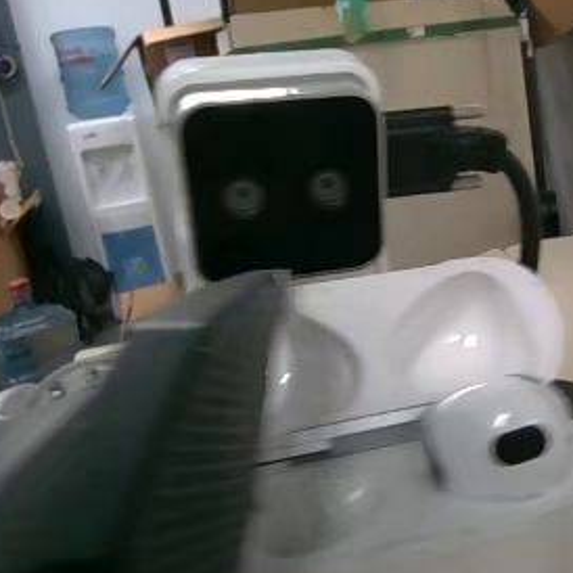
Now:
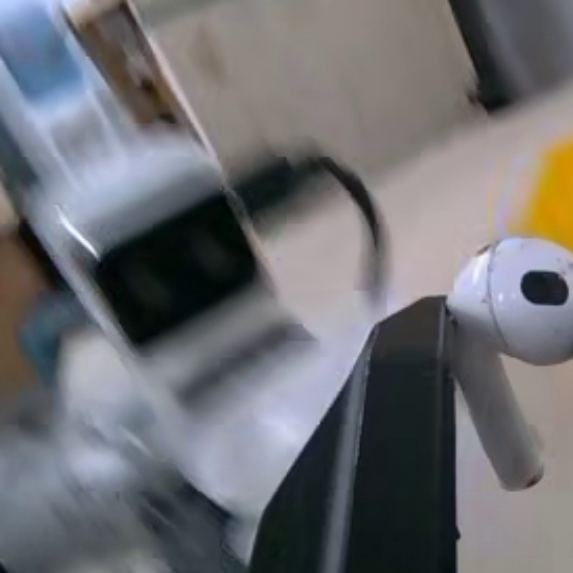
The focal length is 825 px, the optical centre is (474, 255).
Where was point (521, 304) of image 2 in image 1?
moved
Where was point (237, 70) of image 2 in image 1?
hidden
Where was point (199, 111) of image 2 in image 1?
hidden
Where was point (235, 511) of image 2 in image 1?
hidden
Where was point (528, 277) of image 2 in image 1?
moved
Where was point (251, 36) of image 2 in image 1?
hidden
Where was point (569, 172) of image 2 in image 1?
out of view
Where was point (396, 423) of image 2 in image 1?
on the gripper
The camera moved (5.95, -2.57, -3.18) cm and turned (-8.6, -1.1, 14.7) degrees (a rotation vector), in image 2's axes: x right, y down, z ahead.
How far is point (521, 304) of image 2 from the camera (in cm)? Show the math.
In image 1: it moved, so can't triangulate
Depth: about 9.7 cm
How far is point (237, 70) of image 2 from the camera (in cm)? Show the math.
In image 1: hidden, so can't triangulate
Depth: about 107.2 cm
